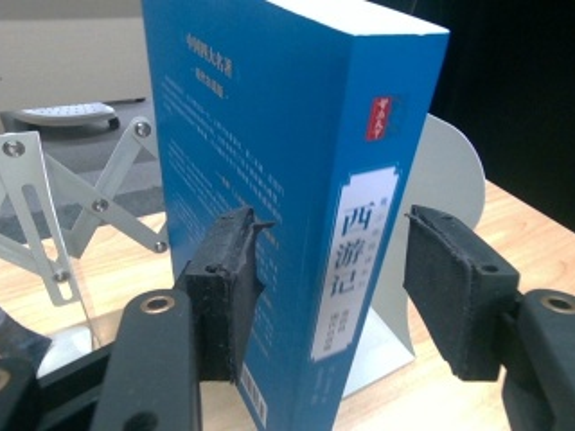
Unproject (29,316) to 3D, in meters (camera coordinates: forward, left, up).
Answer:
(0.296, 0.196, -0.077)

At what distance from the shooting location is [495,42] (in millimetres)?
1190

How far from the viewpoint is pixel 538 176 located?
3.752 feet

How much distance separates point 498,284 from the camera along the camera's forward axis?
70 millimetres

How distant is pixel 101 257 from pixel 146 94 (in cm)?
116.7

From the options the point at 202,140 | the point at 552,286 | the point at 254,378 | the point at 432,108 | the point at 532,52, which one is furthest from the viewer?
the point at 432,108

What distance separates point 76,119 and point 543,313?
1954mm

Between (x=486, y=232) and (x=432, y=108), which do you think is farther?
(x=432, y=108)

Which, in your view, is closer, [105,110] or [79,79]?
[79,79]

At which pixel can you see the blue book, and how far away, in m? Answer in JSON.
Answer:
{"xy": [288, 180], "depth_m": 0.119}

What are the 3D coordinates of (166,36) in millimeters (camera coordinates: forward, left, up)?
(187, 58, 86)

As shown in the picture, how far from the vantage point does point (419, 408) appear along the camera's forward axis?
0.864 ft

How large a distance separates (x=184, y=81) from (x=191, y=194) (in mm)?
62

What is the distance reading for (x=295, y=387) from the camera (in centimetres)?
15.9

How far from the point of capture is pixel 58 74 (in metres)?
1.213

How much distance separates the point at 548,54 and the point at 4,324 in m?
1.313

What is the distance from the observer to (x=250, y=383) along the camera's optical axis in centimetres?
22.1

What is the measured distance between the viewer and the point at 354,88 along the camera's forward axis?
3.54 inches
